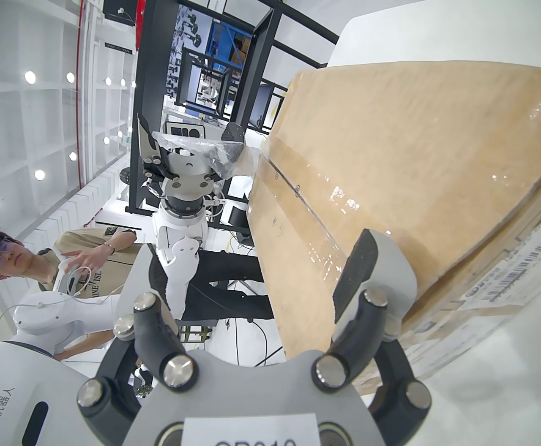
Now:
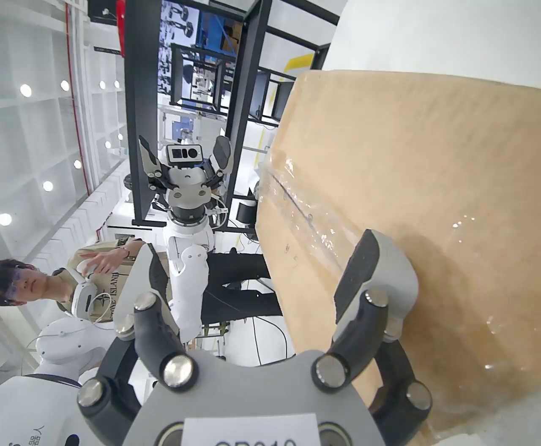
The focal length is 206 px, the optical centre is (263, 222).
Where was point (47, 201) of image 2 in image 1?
[37, 190]
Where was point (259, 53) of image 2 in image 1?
[264, 63]
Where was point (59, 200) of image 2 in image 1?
[49, 190]
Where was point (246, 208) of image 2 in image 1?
[239, 212]
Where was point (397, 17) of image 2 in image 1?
[386, 37]
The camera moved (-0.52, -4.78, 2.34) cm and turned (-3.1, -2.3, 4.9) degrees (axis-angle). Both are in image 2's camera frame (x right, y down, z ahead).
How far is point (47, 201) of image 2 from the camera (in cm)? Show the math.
Same point in image 1: (37, 190)
Lens distortion: too large to triangulate
Estimated depth ≈ 392.8 cm
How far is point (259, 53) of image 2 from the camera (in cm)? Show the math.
Same point in image 1: (264, 63)
Lens distortion: too large to triangulate
Estimated depth ≈ 58.5 cm
